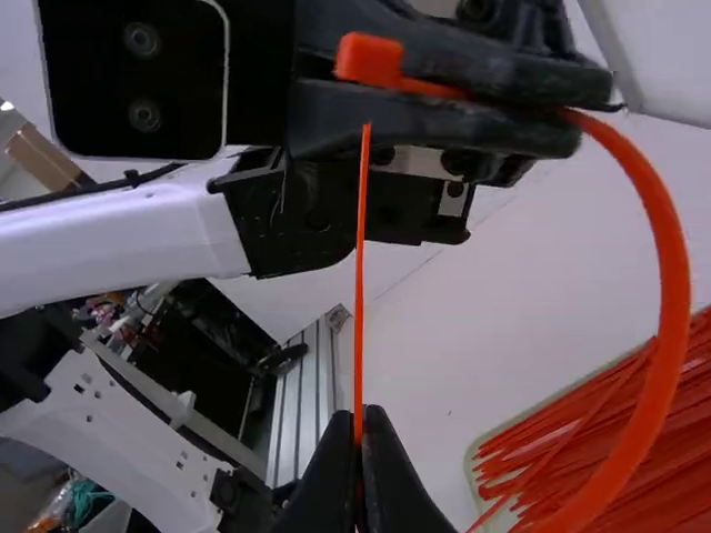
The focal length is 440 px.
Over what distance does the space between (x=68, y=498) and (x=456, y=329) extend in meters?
2.582

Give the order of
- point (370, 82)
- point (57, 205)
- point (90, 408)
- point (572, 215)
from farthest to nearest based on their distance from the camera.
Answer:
point (572, 215)
point (90, 408)
point (57, 205)
point (370, 82)

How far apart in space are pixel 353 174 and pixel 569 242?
22.74 inches

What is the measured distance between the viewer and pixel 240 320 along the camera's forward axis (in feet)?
6.899

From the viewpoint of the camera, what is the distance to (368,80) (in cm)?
6.5

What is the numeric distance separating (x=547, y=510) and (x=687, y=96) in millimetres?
608

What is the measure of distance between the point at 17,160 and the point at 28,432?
2794mm

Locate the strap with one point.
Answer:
(666, 279)

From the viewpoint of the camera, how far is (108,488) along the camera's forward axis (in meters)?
0.341

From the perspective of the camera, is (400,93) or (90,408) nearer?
(400,93)

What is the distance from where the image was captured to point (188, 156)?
122 millimetres

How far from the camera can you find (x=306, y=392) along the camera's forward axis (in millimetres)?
726

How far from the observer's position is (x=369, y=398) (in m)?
0.668

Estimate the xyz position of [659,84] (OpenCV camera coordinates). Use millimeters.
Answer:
(464, -287, 661)

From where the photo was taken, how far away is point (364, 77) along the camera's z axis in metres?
0.064

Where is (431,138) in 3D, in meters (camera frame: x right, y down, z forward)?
(0.011, -0.020, 0.067)

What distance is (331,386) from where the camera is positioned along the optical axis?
0.708 m

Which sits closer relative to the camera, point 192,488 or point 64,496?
point 192,488
